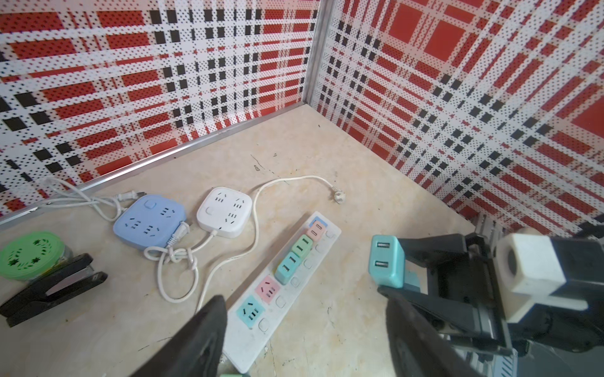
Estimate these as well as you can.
Express the strip's location in a fingertip-centered frame whose axes match the camera (x right, y forward, z up). Units: inches.

(-3.5, 9.3, -6.8)

How is the held plug positioned relative to the gripper's fingertips? Answer with x, y, z in inches, where the camera axes are x right, y forward, z up.

(3.0, 4.2, -0.6)

